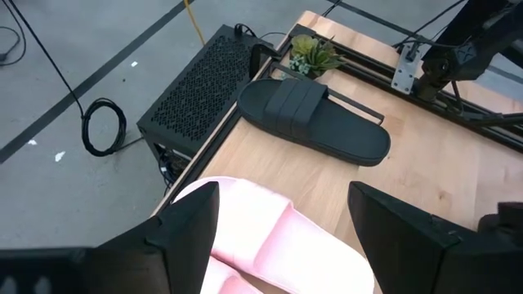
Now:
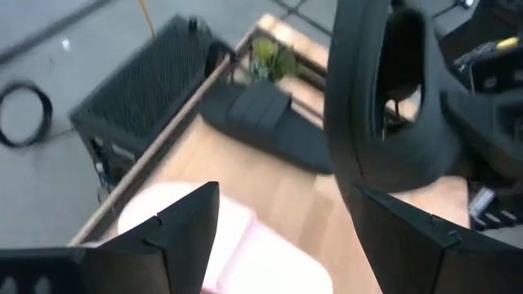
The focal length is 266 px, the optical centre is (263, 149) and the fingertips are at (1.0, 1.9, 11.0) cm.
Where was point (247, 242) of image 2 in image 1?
[282, 230]
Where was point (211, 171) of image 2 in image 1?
[251, 166]
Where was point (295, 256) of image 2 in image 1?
[332, 244]
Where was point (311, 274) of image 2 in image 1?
[349, 264]
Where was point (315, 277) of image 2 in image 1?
[353, 266]
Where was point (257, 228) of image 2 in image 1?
[292, 217]
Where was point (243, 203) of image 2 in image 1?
[281, 194]
